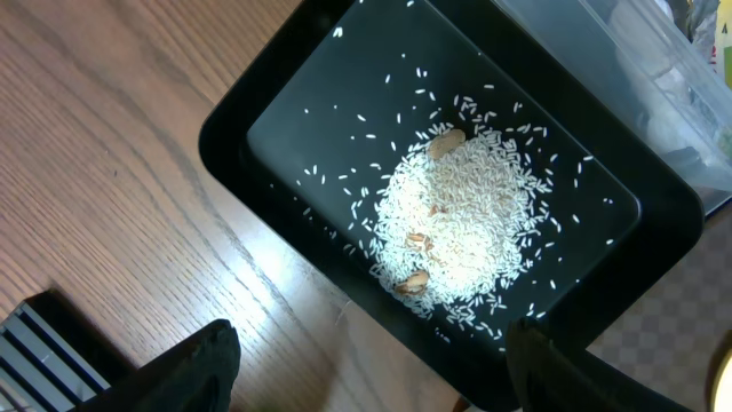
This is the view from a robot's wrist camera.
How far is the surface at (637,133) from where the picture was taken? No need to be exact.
Roughly 24 centimetres.
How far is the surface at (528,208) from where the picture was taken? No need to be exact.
Roughly 26 centimetres.
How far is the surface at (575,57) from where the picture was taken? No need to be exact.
Roughly 24 centimetres.
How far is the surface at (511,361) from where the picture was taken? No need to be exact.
Roughly 9 centimetres.
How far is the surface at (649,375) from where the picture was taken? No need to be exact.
Roughly 27 centimetres.
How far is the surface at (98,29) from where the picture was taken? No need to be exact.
Roughly 26 centimetres.
